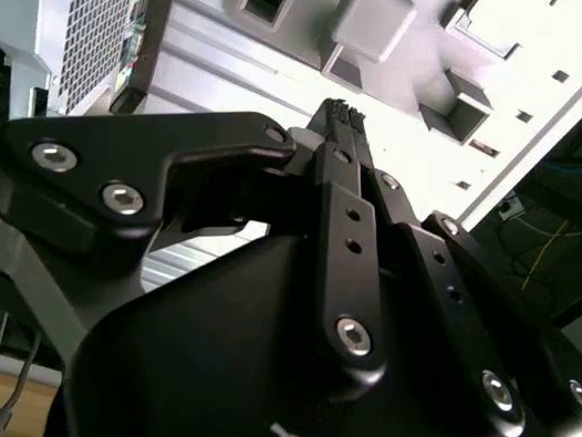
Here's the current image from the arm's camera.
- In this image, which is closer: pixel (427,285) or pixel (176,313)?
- pixel (176,313)
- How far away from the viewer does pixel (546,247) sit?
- 55.8 inches
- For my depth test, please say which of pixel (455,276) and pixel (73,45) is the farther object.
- pixel (73,45)
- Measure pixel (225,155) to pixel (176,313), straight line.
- 1.8 inches
